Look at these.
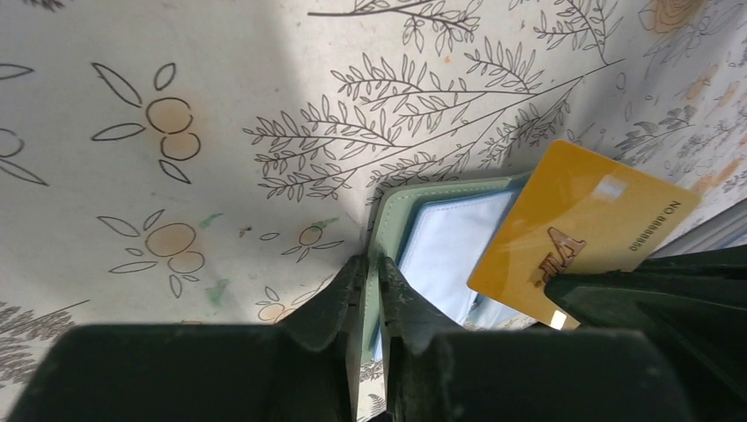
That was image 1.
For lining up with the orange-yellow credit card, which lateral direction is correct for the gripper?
right
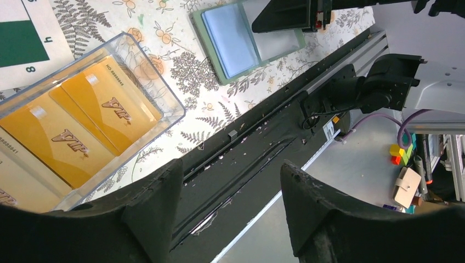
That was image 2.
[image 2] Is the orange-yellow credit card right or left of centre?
left
